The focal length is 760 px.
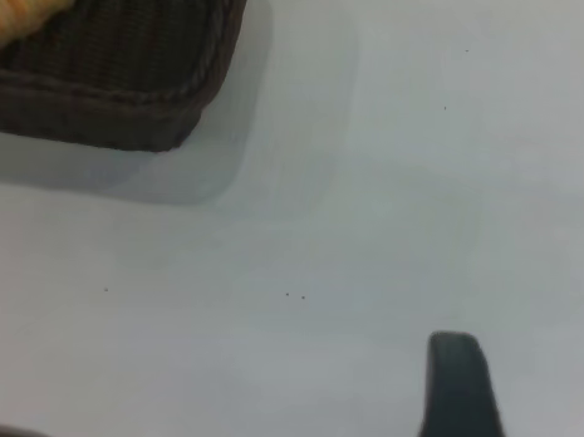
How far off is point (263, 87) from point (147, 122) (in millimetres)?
135

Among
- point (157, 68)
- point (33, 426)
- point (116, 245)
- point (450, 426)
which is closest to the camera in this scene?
point (450, 426)

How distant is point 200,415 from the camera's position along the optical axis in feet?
1.40

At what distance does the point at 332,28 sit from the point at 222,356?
0.863ft

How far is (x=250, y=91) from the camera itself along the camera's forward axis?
536mm

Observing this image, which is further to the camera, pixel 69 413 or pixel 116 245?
pixel 116 245

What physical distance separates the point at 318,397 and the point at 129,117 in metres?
0.19

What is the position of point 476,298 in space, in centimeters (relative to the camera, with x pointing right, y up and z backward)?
(11.2, -4.8, -46.2)

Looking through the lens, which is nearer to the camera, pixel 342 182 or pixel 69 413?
pixel 69 413

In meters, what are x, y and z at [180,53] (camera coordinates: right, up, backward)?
(-0.079, 0.117, -0.540)

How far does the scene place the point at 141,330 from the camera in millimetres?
449

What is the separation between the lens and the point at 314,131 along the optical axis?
20.50 inches

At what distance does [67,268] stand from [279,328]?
0.437ft

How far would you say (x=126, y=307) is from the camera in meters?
0.46

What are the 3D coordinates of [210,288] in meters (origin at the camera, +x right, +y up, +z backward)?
(-0.049, -0.042, -0.462)

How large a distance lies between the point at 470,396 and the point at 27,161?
44.9cm

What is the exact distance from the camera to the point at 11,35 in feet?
1.68

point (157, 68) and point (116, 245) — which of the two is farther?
point (157, 68)

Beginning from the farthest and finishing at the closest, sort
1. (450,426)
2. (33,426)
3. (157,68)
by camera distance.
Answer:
(157,68) → (33,426) → (450,426)

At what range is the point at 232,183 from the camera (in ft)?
1.64

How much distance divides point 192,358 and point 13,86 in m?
0.18

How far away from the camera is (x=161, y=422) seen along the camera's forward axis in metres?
0.42

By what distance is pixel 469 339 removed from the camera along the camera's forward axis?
17.64 inches
